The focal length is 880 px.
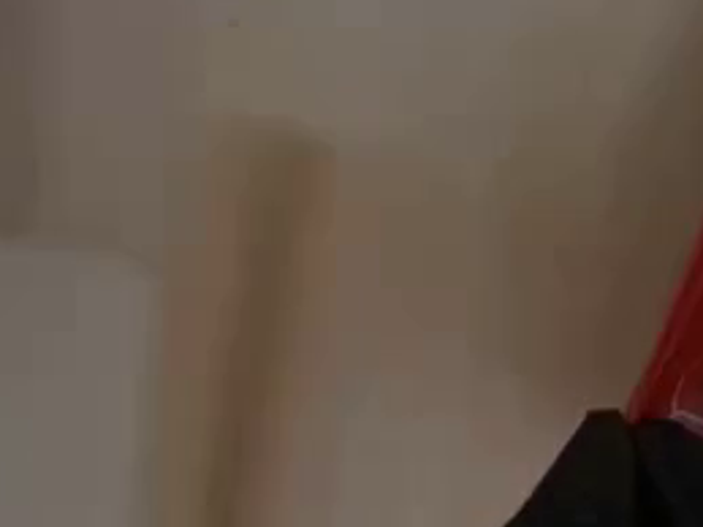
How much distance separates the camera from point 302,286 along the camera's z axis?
163mm

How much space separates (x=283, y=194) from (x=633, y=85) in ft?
0.212

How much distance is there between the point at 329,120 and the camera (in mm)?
158

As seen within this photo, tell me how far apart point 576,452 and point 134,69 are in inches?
4.15

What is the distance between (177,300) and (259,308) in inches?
0.55

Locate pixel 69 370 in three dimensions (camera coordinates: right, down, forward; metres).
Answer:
(-0.048, 0.019, 0.170)

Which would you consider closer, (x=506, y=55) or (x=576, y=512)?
(x=576, y=512)

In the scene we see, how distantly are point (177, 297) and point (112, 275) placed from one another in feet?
0.037

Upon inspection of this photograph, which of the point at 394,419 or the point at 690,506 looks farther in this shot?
the point at 394,419

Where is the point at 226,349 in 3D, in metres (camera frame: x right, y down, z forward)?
(-0.021, 0.016, 0.167)

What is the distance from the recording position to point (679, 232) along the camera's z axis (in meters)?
0.155

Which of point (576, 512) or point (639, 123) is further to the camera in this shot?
point (639, 123)

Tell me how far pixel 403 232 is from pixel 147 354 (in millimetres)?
50

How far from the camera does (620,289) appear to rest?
157 mm

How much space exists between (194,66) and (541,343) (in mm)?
77

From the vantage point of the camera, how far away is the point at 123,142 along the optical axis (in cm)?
16.2

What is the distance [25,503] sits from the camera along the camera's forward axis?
0.175m

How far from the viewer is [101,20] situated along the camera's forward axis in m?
0.159

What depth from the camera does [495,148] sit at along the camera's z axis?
0.511 ft

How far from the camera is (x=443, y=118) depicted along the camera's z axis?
156 mm

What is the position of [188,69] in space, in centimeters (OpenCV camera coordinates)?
(-2.6, -3.2, 15.9)
